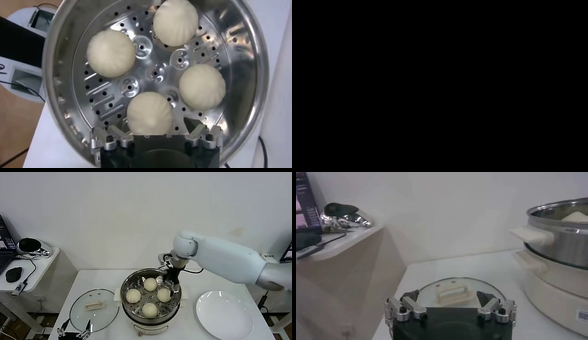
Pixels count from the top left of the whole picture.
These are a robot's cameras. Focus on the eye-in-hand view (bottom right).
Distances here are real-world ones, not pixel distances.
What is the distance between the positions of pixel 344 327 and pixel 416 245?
71.1cm

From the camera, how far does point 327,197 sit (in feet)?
1.992

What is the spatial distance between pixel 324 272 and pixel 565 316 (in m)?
0.948

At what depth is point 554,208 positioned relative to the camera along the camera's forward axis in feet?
1.263

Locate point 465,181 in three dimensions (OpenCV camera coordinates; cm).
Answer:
(8.6, -28.6, 57.1)

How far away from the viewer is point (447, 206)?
610 mm

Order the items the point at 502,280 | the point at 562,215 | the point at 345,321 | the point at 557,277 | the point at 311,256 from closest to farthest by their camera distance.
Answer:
the point at 557,277
the point at 311,256
the point at 562,215
the point at 502,280
the point at 345,321

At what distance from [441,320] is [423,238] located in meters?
0.547

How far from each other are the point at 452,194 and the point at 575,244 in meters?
0.454

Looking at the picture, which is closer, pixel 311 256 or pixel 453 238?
pixel 311 256

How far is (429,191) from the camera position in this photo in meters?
0.589

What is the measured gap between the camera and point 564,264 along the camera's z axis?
257 millimetres

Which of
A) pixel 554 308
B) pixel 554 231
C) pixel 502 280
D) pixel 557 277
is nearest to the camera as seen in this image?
pixel 554 231

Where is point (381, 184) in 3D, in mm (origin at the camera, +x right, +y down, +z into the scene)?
(-239, -279, 582)

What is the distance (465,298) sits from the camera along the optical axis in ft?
1.289

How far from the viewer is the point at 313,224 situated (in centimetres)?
61.2

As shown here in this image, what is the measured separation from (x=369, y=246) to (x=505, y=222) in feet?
2.004

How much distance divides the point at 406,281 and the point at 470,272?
0.795 ft

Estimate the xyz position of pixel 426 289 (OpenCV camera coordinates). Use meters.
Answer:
(-0.054, 0.108, 0.496)

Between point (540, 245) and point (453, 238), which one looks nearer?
point (540, 245)

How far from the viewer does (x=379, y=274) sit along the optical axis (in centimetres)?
74.4

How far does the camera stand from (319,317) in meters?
0.871

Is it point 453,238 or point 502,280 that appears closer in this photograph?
point 502,280
